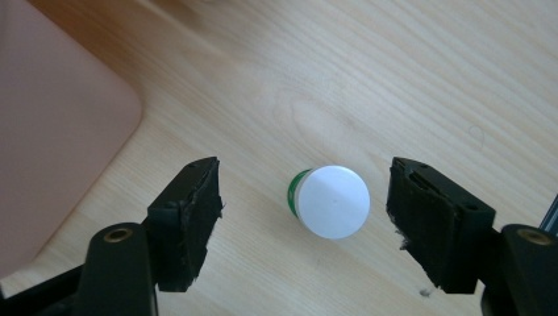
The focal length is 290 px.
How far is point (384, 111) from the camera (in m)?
0.217
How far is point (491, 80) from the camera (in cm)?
22.6
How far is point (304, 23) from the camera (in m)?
0.218
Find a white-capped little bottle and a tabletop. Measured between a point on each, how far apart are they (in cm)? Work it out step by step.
White-capped little bottle: at (329, 200), depth ≈ 15.3 cm
Tabletop: at (367, 79), depth ≈ 21.8 cm
Difference across the image ≈ 9.2 cm
Depth difference = 21.8 - 15.3 = 6.5 cm
Distance = √(difference across the image² + depth difference²) = √(9.2² + 6.5²) = 11.3 cm
